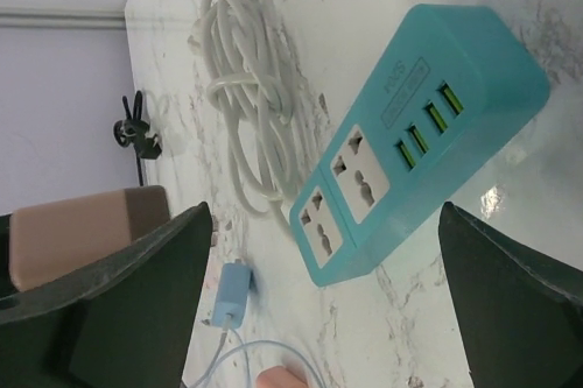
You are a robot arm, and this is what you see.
**With the gripper opened to 3.9 centimetres, will the teal power strip at x=455, y=86 fit between the fingers?
a. No b. Yes**
a. No

**Of the plug at x=232, y=296 and the teal power strip at x=455, y=86, which is a longer way from the camera?
a. the plug b. the teal power strip**
a. the plug

